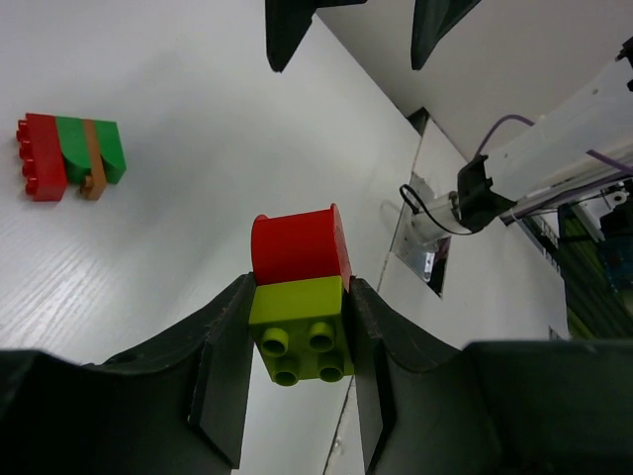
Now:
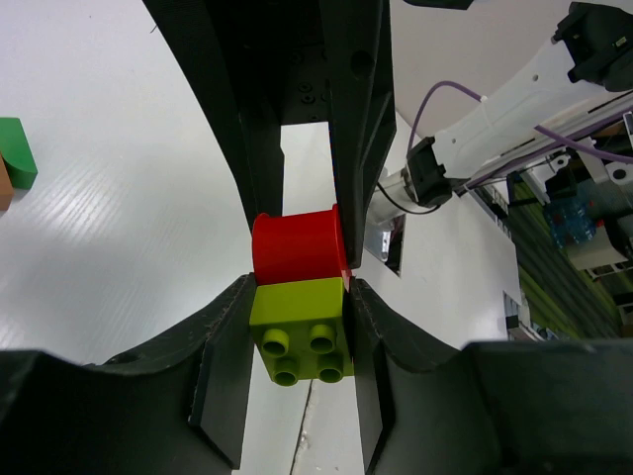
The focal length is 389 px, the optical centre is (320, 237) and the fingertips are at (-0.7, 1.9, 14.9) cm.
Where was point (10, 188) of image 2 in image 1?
[104, 180]
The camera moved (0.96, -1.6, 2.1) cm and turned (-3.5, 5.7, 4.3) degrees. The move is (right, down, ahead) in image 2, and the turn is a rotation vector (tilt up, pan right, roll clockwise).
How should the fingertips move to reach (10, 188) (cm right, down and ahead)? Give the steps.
Same point in image 1: (104, 180)
Lens distortion: small
With the camera's turn undone = (104, 180) rotated by (3.5, -5.7, -4.3) degrees = (43, 170)
Disparity in x = 43 - 10 = 33 px
Pixels from centre = 43 - 320 = -277 px
Depth = (focal length * move right - pixels from centre * move ahead) / disparity = (389 * 0.96 - (-277) * 2.1) / 33 = (373.44 - (-581.7)) / 33 = 955.14 / 33 = 28.9 cm
Right of the camera: about -23.4 cm
Down from the camera: about -3.7 cm
From the fingertips = (right, down, depth) - fingertips = (-23.4, -3.7, 28.9) - (-0.7, 1.9, 14.9) = (-22.7, -5.6, 14.0) cm
Between the fingers? no
